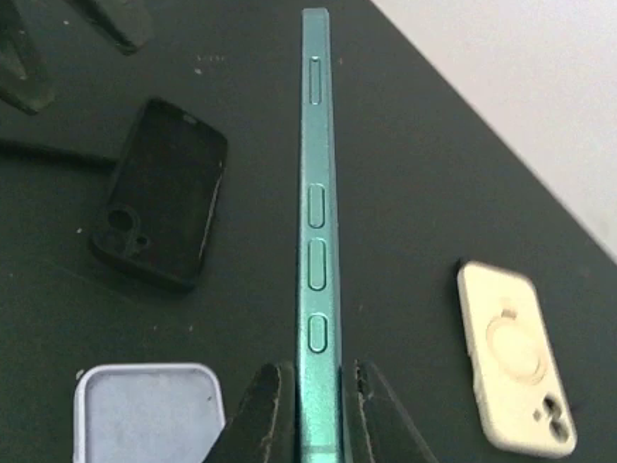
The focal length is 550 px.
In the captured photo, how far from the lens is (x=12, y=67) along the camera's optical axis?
0.225 meters

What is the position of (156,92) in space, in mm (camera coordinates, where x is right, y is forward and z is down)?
(-126, 449, -115)

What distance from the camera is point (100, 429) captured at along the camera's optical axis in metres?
0.276

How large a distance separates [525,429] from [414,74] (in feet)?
1.524

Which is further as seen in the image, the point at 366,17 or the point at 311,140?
the point at 366,17

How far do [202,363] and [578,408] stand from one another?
325 millimetres

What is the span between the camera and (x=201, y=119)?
456 millimetres

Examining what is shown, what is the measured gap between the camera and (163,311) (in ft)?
1.098

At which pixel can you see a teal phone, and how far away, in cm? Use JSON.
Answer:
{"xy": [315, 242], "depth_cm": 10.6}

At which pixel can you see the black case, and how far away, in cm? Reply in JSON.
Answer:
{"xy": [158, 211], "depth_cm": 36.8}

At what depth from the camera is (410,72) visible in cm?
71.1

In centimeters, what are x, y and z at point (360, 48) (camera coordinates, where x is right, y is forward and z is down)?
(6.6, 68.5, -23.0)

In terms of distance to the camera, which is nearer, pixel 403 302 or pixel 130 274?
pixel 130 274

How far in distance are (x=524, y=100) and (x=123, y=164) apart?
530 mm

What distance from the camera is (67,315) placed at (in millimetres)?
304

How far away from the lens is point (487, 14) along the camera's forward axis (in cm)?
69.7

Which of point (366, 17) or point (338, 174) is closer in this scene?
point (338, 174)

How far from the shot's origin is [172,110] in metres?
0.423

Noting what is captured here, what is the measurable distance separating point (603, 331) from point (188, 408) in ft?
1.447
